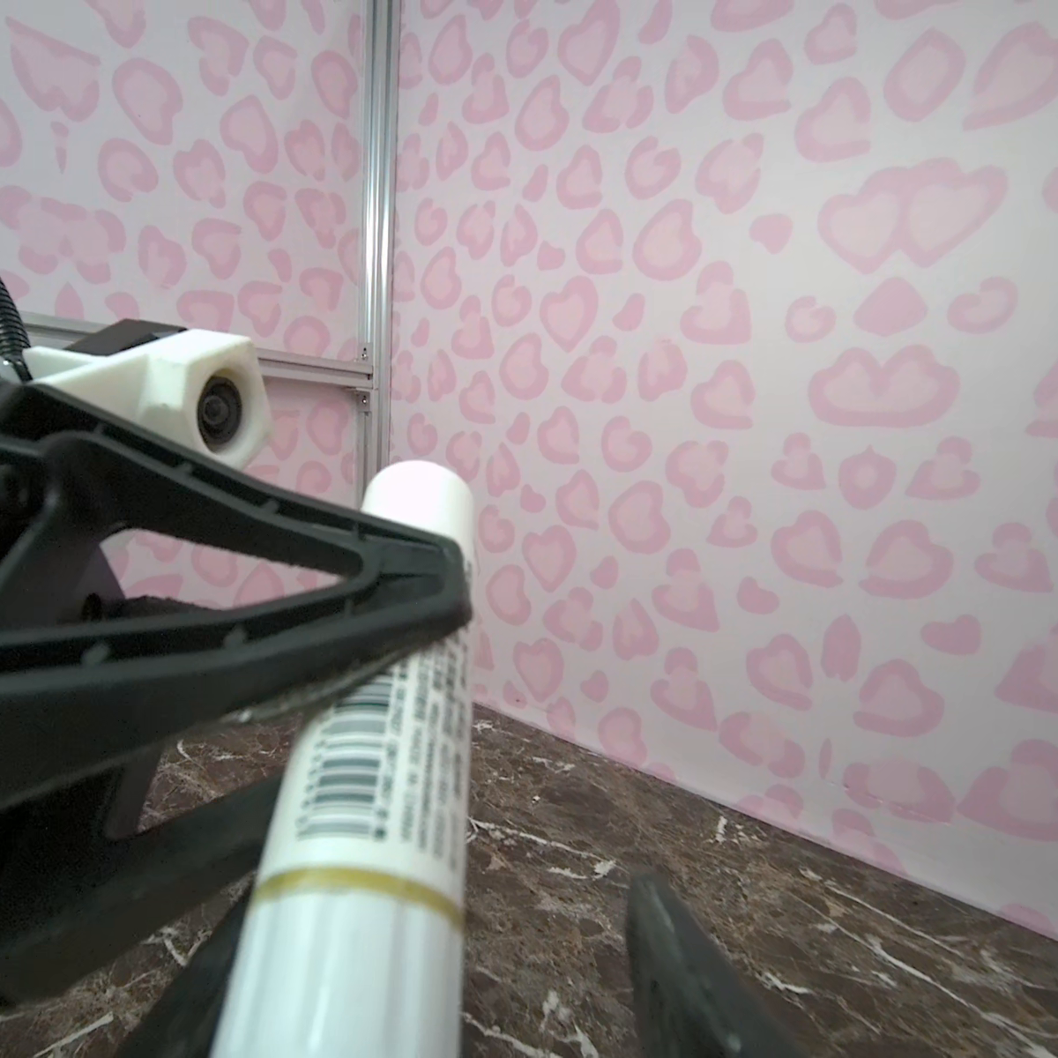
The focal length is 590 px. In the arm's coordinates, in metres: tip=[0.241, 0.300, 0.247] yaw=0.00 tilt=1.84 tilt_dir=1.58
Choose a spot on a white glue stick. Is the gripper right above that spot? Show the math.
White glue stick: at (347, 964)
Going straight down, the gripper lands at: (445, 870)
Offset right in the image ≈ -0.010 m
Offset up in the image ≈ -0.034 m
Image right, in the arm's axes = (cos(yaw), sin(yaw)) = (cos(0.00), sin(0.00)) = (1.000, 0.000)
Image up, in the arm's axes = (-sin(yaw), cos(yaw)) = (0.000, 1.000)
Move = offset right × image right + offset up × image up = -0.010 × (1.000, 0.000) + (-0.034) × (0.000, 1.000) = (-0.010, -0.034) m
Target = tip + move = (0.241, 0.300) + (-0.010, -0.034) = (0.231, 0.266) m
Length of the move = √((-0.010)² + (-0.034)²) = 0.035 m
Lined up (within 0.02 m)? 0.035 ≥ 0.02, so no
